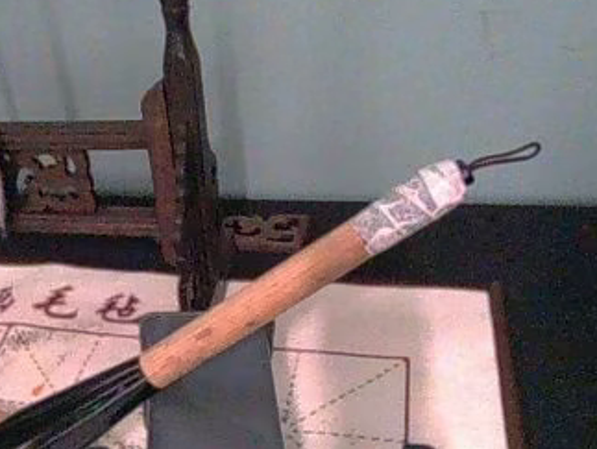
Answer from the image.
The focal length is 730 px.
point column 442, row 143 observed depth: 0.451 m
point column 304, row 61 camera distance: 0.432 m
point column 30, row 390 depth (from camera): 0.331 m
more remote of point column 540, row 228 and point column 193, row 89: point column 540, row 228
3D dist point column 193, row 89 to point column 304, row 61: 0.139 m
